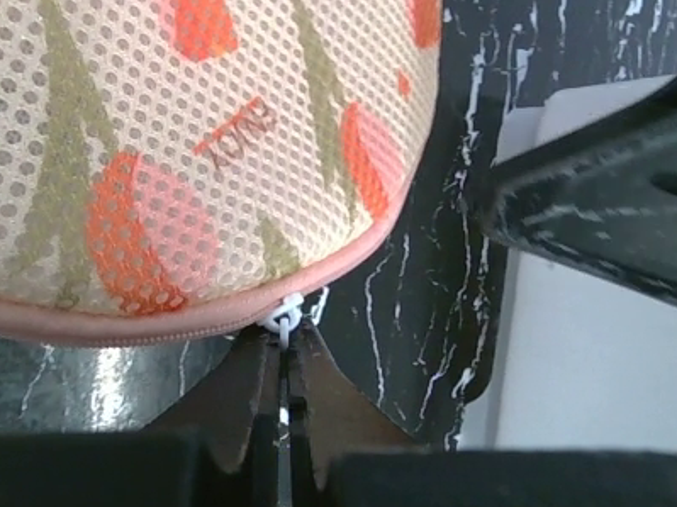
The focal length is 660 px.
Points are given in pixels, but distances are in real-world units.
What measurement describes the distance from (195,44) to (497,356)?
0.279m

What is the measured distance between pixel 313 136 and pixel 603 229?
0.221 feet

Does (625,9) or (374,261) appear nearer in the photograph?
(374,261)

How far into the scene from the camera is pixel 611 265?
149 millimetres

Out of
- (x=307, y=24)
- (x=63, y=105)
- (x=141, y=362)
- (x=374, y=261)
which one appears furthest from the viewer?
(x=374, y=261)

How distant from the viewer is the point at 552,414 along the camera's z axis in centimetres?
33.1

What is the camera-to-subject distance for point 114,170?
10.1 centimetres

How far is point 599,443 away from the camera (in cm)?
31.3

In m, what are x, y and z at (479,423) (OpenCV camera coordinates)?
(0.075, 0.091, 0.362)

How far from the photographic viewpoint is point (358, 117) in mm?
145

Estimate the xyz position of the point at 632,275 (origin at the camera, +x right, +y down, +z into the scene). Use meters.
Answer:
(0.064, 0.005, 0.149)

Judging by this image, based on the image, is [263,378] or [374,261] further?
[374,261]

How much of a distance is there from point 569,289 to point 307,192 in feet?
0.749

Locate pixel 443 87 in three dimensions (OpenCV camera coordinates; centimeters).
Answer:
(5.0, -7.9, 31.7)

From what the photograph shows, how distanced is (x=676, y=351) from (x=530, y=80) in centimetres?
17.3

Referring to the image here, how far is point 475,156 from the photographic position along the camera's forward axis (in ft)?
1.139

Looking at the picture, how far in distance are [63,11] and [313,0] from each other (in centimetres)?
5.8

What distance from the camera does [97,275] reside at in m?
0.099

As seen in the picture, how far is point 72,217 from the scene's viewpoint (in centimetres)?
9.6

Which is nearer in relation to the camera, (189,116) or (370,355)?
(189,116)

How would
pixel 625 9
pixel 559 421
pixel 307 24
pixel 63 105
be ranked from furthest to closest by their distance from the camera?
pixel 625 9
pixel 559 421
pixel 307 24
pixel 63 105

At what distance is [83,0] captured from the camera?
3.89 inches

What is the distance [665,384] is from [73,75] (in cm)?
27.8
